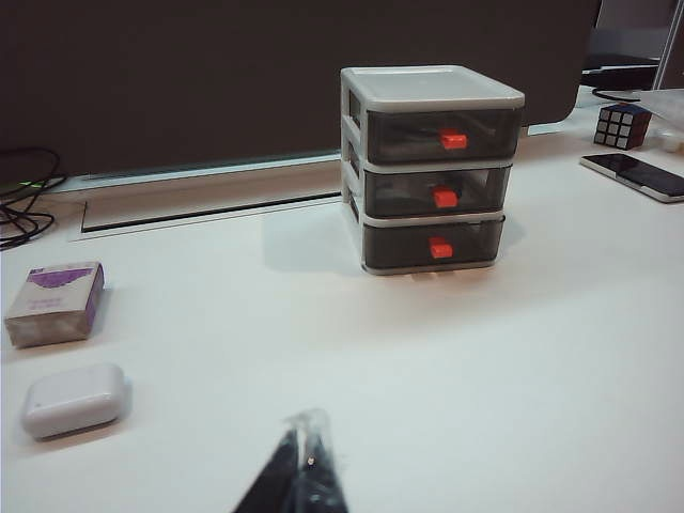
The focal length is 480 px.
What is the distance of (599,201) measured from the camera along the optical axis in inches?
23.85

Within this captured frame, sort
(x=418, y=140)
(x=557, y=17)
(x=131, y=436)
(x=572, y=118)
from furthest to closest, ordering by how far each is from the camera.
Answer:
(x=572, y=118) > (x=557, y=17) > (x=418, y=140) > (x=131, y=436)

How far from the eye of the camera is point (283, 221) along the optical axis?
555mm

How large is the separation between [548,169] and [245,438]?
1.973ft

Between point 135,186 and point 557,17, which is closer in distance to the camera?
point 135,186

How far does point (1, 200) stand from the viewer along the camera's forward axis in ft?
1.944

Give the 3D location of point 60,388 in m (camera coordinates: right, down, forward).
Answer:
(-0.177, 0.079, 0.296)

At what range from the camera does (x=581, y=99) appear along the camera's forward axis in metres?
1.139

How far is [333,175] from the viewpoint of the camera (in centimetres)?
69.0

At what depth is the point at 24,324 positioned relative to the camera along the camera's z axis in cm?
35.5

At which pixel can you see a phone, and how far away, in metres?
(636, 174), 0.663 metres

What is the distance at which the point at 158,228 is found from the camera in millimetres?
541

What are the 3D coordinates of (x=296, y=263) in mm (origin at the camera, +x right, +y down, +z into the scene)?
(-53, 6, 473)

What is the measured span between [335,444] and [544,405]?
0.136 m

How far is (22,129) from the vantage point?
0.571 meters

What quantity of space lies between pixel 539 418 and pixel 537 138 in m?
0.675

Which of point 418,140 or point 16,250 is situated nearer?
point 418,140

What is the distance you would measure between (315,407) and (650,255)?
1.238 ft
